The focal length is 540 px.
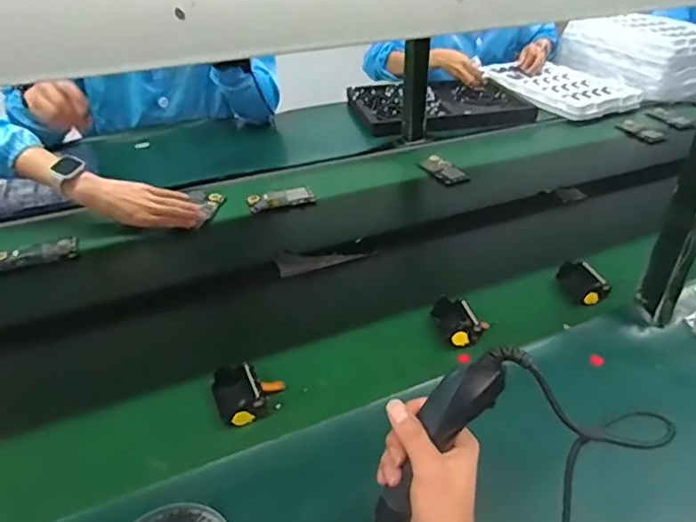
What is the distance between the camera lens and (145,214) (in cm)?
97.7

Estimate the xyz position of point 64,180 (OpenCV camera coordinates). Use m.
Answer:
(-0.471, -0.132, 0.953)

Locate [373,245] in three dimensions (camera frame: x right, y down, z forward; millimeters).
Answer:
(45, -25, 931)

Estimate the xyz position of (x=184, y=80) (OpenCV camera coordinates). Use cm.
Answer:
(-38.3, -42.6, 133.8)

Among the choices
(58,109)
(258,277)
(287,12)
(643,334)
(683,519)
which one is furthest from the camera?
(58,109)

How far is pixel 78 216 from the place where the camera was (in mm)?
1064

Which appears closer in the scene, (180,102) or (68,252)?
(68,252)

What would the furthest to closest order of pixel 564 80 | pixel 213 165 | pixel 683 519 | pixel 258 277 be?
pixel 564 80, pixel 213 165, pixel 258 277, pixel 683 519

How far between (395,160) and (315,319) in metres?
0.569

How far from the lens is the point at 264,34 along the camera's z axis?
381 millimetres

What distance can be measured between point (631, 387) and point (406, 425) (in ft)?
1.271

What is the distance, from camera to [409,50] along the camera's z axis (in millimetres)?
1159

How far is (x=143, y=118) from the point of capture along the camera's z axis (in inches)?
53.18

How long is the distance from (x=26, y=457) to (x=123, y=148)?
0.878m

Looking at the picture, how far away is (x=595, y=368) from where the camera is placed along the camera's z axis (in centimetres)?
67.7

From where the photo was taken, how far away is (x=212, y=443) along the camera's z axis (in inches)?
24.22

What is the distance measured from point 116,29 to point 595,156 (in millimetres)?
1214

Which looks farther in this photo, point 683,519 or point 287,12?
point 683,519

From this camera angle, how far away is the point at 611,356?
69.2 cm

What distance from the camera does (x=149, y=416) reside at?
62.8 cm

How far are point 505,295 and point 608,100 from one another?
880 millimetres

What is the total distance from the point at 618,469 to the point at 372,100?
3.571 ft

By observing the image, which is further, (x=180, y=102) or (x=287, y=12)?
(x=180, y=102)
